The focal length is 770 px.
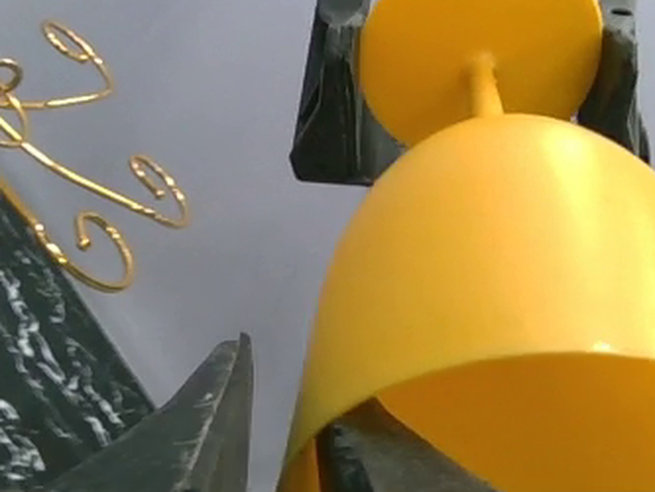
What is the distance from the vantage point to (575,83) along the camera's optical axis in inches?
9.53

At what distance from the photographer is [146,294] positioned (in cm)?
94.4

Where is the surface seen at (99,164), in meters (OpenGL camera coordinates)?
(-0.284, 0.101, -0.946)

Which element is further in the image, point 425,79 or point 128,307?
point 128,307

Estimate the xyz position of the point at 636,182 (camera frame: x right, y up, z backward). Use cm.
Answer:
(5.5, 1.1, -14.0)

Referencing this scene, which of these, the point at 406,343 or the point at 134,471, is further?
the point at 406,343

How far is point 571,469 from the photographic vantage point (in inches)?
6.22

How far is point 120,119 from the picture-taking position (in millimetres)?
934

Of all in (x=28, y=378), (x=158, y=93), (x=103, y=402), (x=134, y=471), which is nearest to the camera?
(x=134, y=471)

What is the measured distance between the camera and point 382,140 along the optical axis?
297 millimetres

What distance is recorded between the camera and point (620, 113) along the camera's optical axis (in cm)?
23.4

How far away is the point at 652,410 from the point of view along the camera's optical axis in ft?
0.49

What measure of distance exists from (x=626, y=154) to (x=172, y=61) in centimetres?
82.1

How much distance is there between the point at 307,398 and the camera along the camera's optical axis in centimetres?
11.8

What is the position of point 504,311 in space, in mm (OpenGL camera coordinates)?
(24, -9, -107)

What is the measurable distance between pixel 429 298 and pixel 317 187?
768 mm

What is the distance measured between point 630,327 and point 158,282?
2.862 feet

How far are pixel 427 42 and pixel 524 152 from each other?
10.6 centimetres

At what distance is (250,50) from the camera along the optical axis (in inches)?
34.70

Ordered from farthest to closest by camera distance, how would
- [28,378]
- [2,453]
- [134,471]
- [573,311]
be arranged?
[28,378]
[2,453]
[573,311]
[134,471]

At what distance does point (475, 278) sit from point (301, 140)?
0.542ft

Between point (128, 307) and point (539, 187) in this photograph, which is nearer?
point (539, 187)

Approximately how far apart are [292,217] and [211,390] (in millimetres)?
780
